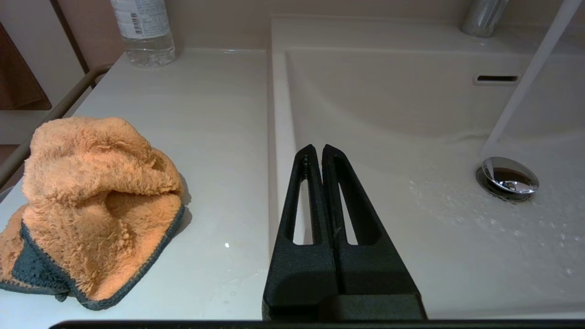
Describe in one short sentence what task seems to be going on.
A gripper seems to be cleaning up around a bathroom sink.
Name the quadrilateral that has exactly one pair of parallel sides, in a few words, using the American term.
A trapezoid
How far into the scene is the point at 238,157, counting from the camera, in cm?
31.1
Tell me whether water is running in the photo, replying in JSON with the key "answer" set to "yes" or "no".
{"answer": "yes"}
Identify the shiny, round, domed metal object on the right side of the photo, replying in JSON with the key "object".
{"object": "drain stopper"}
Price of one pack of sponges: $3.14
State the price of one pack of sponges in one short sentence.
One pack of sponges costs $3.14.
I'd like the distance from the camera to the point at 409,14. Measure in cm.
46.3
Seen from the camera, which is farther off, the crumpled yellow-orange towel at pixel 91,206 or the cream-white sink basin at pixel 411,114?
cream-white sink basin
